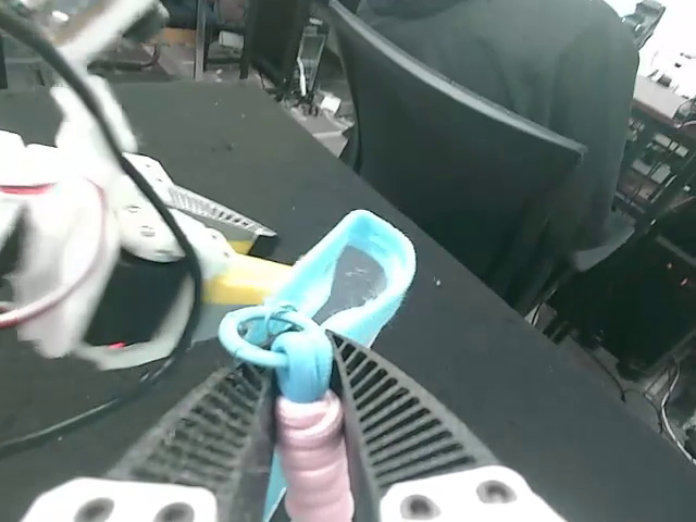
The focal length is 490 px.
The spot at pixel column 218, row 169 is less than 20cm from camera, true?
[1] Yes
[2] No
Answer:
2
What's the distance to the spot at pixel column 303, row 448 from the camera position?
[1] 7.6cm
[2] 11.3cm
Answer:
2
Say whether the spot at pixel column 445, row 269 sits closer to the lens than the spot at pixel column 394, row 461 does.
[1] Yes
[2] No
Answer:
2
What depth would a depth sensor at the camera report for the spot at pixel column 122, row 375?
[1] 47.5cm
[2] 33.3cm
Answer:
2
